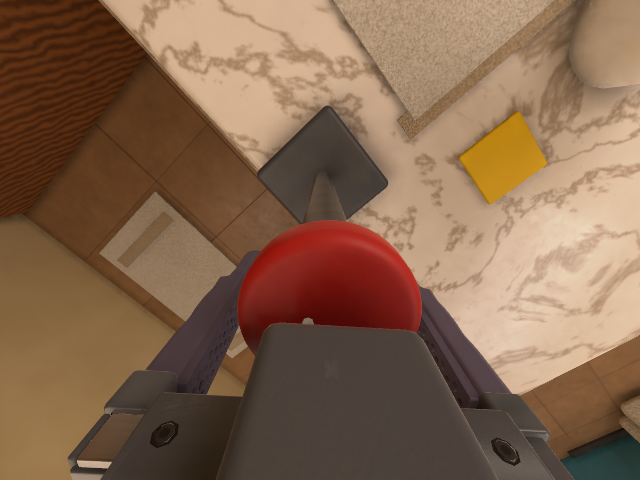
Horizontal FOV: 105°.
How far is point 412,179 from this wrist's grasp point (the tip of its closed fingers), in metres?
0.34

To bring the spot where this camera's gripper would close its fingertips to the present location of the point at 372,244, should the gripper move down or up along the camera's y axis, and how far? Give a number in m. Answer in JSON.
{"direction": "up", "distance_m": 0.017}

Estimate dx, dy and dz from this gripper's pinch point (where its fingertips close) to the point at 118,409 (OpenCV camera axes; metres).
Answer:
(-0.052, 0.023, -0.108)

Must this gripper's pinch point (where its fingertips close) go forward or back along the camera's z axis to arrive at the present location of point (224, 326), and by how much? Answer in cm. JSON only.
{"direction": "back", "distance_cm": 7.1}

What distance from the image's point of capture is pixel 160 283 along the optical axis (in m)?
1.52

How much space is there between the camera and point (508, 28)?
357 millimetres

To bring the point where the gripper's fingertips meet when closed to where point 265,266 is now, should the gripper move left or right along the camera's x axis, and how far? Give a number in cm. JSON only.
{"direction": "left", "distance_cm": 1.6}

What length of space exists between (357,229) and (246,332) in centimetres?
4.1

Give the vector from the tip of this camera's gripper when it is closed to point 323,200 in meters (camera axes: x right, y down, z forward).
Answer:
(-0.001, -0.044, -0.006)

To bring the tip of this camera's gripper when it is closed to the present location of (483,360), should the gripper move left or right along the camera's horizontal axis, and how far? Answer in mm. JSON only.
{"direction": "right", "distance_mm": 53}

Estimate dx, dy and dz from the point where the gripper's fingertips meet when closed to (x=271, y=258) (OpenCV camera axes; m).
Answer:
(-0.015, -0.013, -0.106)

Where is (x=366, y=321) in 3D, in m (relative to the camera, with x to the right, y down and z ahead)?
(0.013, 0.022, 0.067)

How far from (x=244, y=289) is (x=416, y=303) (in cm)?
4.5

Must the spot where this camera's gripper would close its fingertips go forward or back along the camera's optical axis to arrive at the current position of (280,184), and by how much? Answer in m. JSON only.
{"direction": "forward", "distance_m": 0.235}

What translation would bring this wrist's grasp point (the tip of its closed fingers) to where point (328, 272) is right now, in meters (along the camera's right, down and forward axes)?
(-0.001, -0.010, -0.106)

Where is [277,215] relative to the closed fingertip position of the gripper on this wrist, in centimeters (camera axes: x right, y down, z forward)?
(-24.1, -15.5, 121.9)

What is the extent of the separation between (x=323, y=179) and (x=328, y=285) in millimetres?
232

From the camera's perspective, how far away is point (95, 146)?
1.27 metres

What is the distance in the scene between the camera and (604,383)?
1796 millimetres

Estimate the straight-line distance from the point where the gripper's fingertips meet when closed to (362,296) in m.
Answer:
0.10
